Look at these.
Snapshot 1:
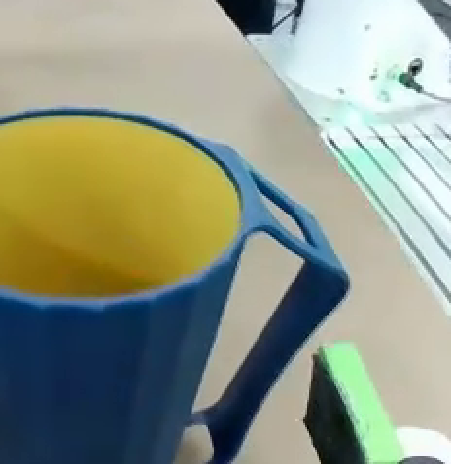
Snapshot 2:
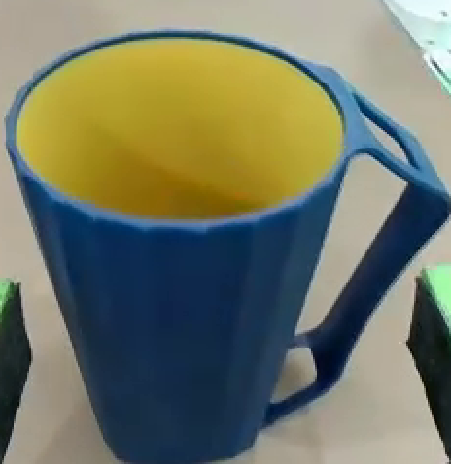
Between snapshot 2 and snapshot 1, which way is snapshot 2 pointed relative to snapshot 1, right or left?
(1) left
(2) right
1
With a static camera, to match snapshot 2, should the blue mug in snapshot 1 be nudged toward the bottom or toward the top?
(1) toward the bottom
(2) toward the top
2
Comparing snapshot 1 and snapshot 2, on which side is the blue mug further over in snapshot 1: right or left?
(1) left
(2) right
1
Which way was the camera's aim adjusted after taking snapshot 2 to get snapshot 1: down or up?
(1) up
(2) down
1
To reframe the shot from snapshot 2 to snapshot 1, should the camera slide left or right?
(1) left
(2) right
2
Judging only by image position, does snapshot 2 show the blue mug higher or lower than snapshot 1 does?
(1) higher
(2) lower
1
